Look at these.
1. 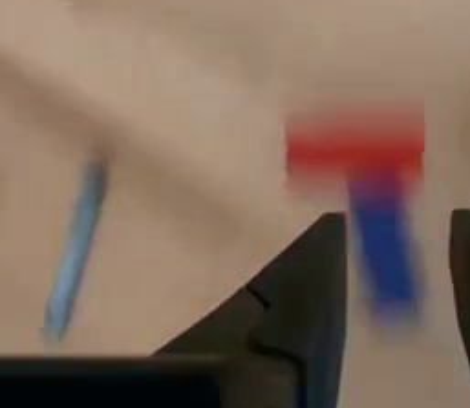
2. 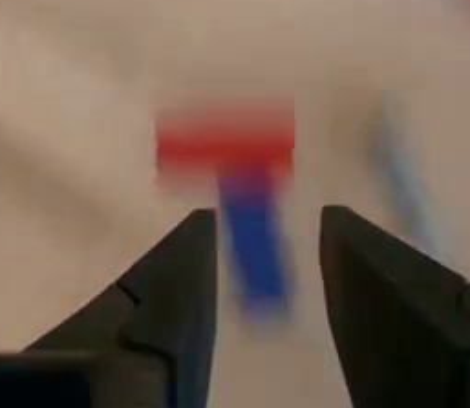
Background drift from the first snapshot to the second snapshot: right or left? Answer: Left
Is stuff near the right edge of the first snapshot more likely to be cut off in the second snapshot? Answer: No
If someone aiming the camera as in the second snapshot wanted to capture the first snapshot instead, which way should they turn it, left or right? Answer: Left
